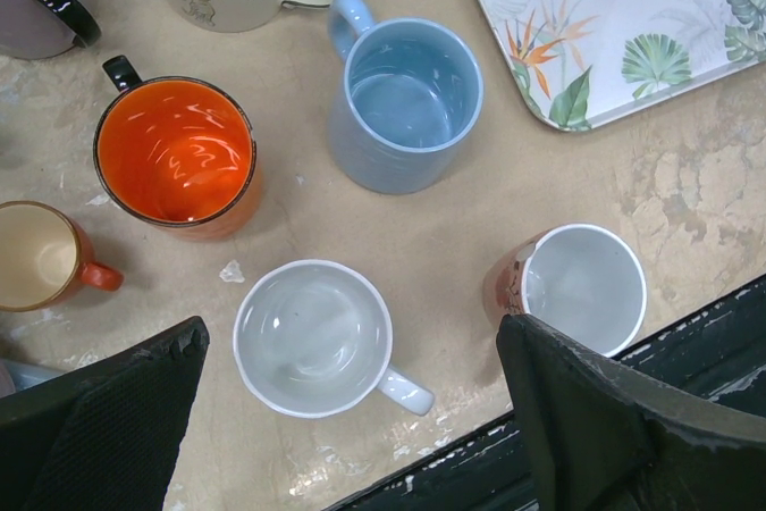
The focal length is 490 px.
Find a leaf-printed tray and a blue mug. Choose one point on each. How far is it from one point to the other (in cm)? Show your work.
Leaf-printed tray: at (616, 36), depth ≈ 42.9 cm
Blue mug: at (406, 110), depth ≈ 38.5 cm
Difference in the image plane ≈ 20.4 cm
Depth difference = 42.9 - 38.5 = 4.4 cm
Distance = √(difference in the image plane² + depth difference²) = √(20.4² + 4.4²) = 20.9 cm
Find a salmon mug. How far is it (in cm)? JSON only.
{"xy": [25, 252], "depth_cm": 29.9}
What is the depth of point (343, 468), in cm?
34.6
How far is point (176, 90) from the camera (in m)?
0.283
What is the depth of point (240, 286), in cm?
35.1
